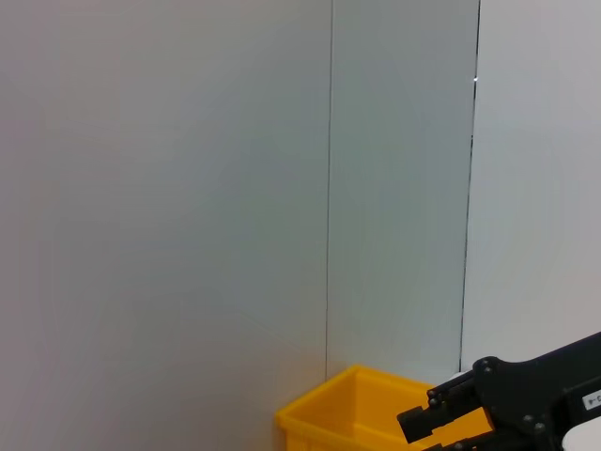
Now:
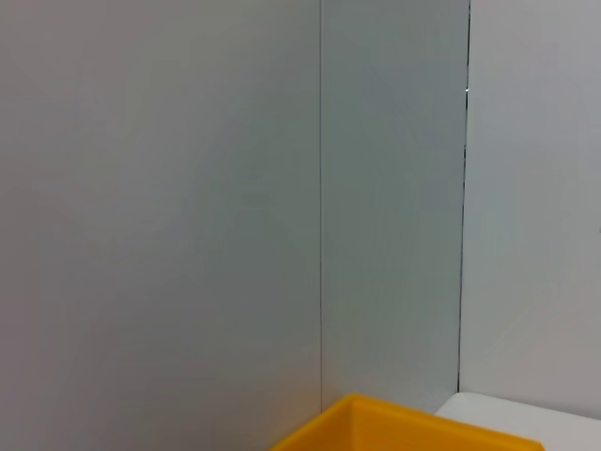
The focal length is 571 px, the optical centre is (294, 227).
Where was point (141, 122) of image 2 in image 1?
[159, 92]
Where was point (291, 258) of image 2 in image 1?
[300, 231]
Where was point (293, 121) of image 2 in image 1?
[304, 97]
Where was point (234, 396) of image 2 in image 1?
[243, 359]
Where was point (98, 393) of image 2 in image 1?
[116, 347]
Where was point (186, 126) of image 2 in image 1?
[202, 97]
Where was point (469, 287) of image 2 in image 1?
[472, 269]
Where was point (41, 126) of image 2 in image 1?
[67, 91]
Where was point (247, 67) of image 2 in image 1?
[261, 42]
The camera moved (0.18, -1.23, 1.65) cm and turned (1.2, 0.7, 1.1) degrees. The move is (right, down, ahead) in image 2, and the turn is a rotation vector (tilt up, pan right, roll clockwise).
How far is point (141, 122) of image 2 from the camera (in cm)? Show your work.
In image 1: (159, 92)
Lens distortion: small
Corrected for the turn = (159, 92) rotated by (-1.2, -0.7, -1.1) degrees = (150, 107)
Shift in y = 107 - 122 = -15 px
Pixels from centre = 107 - 227 = -120 px
Depth = (focal length × move down - pixels from centre × move ahead) / shift = (571 × (-1.23) - (-120) × 1.65) / (-15) = (-702.33 - (-198)) / (-15) = -504.33 / (-15) = 33.6 cm
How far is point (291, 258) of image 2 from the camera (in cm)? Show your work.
In image 1: (300, 231)
Lens distortion: small
Corrected for the turn = (300, 231) rotated by (-1.2, -0.7, -1.1) degrees = (293, 243)
Shift in y = 243 - 258 = -15 px
Pixels from centre = 243 - 227 = 16 px
Depth = (focal length × move down - pixels from centre × move ahead) / shift = (571 × (-1.23) - 16 × 1.65) / (-15) = (-702.33 - 26.4) / (-15) = -728.73 / (-15) = 48.6 cm
